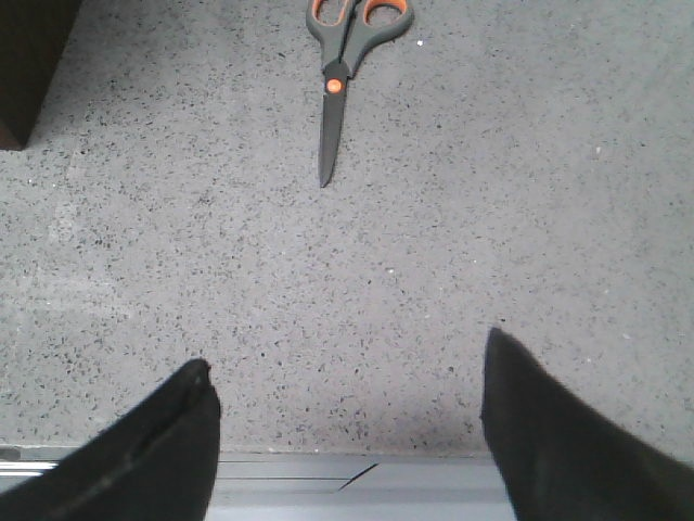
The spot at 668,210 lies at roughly 36 cm from the camera.
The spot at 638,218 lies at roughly 35 cm from the camera.
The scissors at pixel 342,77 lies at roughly 37 cm from the camera.
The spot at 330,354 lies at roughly 29 cm from the camera.
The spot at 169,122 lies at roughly 35 cm from the camera.
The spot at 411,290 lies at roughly 31 cm from the camera.
